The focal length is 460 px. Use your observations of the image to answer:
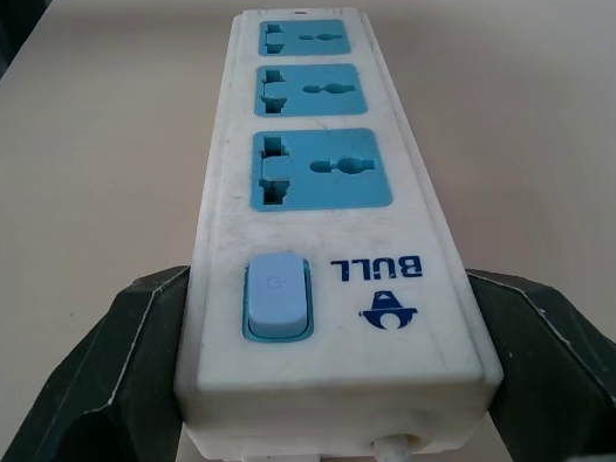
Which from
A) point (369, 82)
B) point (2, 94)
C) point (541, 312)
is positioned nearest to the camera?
point (541, 312)

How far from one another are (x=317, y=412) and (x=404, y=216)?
0.044 meters

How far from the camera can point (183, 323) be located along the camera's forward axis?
0.262 ft

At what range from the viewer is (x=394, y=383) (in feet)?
0.239

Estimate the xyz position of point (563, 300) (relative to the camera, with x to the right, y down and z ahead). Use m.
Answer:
(0.040, 0.011, 0.073)

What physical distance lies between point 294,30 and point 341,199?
0.302 feet

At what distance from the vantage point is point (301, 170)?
110 mm

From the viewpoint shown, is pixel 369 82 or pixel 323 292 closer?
pixel 323 292

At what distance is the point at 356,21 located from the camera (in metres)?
0.175

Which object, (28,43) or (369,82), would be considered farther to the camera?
(28,43)

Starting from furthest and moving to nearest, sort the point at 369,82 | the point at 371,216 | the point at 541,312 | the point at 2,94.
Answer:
the point at 2,94 > the point at 369,82 > the point at 371,216 > the point at 541,312

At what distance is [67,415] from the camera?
0.056 metres

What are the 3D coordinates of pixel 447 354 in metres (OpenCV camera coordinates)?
(0.023, 0.020, 0.076)

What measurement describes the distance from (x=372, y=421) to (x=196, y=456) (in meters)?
0.045

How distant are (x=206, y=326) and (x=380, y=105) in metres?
0.085

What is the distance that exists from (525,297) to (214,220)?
0.061 metres

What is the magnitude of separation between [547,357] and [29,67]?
263mm

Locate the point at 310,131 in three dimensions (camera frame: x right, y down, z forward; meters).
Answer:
(0.001, -0.026, 0.122)

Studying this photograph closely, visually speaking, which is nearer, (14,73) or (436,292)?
(436,292)

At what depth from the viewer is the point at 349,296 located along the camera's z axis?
0.274 ft

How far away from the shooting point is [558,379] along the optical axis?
0.214 feet

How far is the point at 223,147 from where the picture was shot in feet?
0.389

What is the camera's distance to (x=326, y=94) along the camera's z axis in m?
0.136
